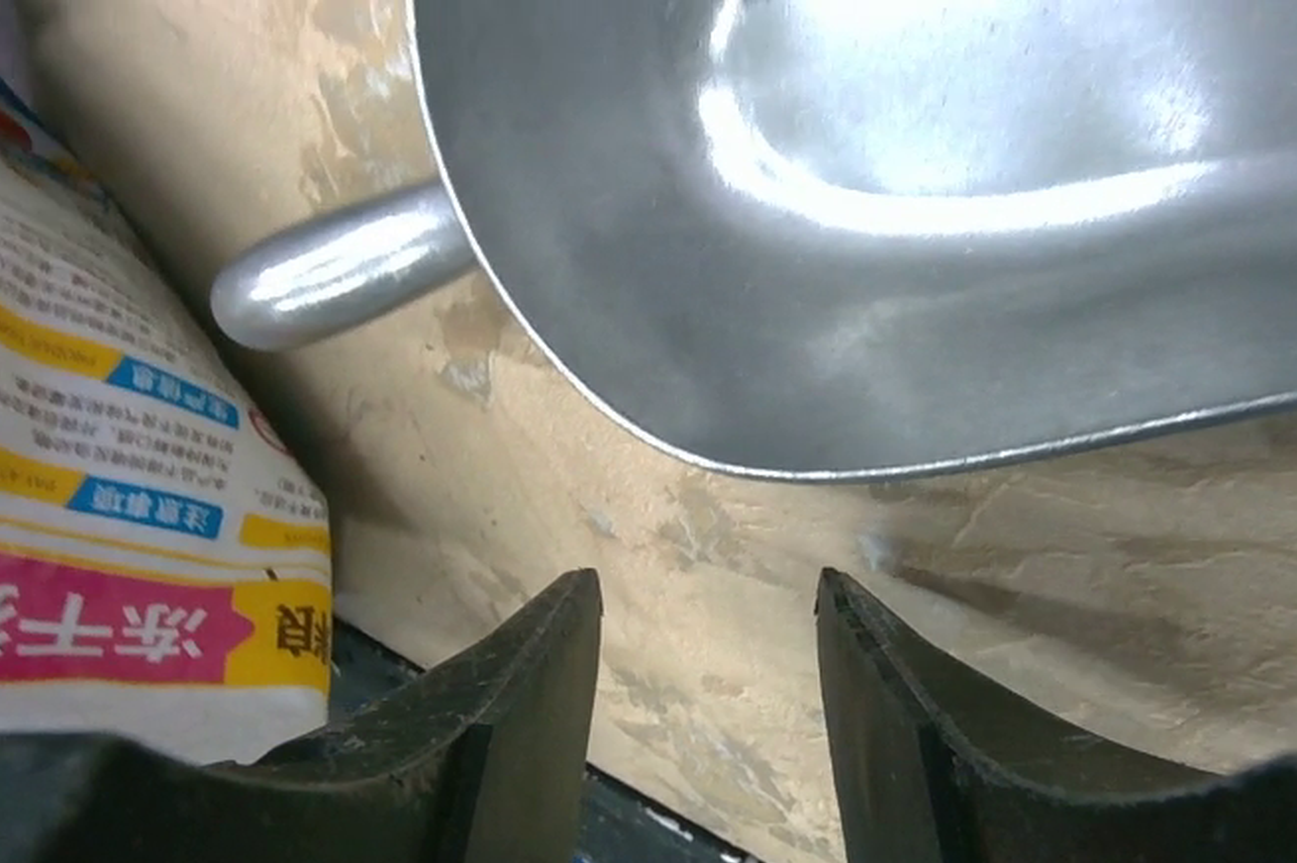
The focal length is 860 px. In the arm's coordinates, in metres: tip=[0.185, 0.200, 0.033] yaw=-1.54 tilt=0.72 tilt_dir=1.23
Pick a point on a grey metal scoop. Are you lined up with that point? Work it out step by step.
Grey metal scoop: at (901, 236)
Where the gripper would land if it went straight down: (795, 558)
Offset right in the image ≈ 0.018 m
Offset up in the image ≈ 0.068 m
Image right, in the arm's axes = (cos(yaw), sin(yaw)) = (cos(-1.54), sin(-1.54)) = (0.031, -1.000)
Image up, in the arm's axes = (-sin(yaw), cos(yaw)) = (1.000, 0.031)
Move = offset right × image right + offset up × image up = 0.018 × (0.031, -1.000) + 0.068 × (1.000, 0.031) = (0.069, -0.016) m
Target = tip + move = (0.185, 0.200) + (0.069, -0.016) = (0.254, 0.184) m
Length of the move = √(0.069² + (-0.016)²) = 0.071 m
Lined up (within 0.02 m)? 0.071 ≥ 0.02, so no
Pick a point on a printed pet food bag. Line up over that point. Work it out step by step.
Printed pet food bag: at (92, 513)
Where the gripper would land if it went straight down: (795, 558)
Offset right in the image ≈ -0.167 m
Offset up in the image ≈ -0.024 m, after correcting for the viewing angle (in raw pixels, the point is above the landing spot)
Image right, in the arm's axes = (cos(yaw), sin(yaw)) = (cos(-1.54), sin(-1.54)) = (0.031, -1.000)
Image up, in the arm's axes = (-sin(yaw), cos(yaw)) = (1.000, 0.031)
Move = offset right × image right + offset up × image up = -0.167 × (0.031, -1.000) + (-0.024) × (1.000, 0.031) = (-0.029, 0.166) m
Target = tip + move = (0.185, 0.200) + (-0.029, 0.166) = (0.156, 0.366) m
Length of the move = √((-0.029)² + 0.166²) = 0.169 m
Already lined up (within 0.02 m)? 0.169 ≥ 0.02, so no
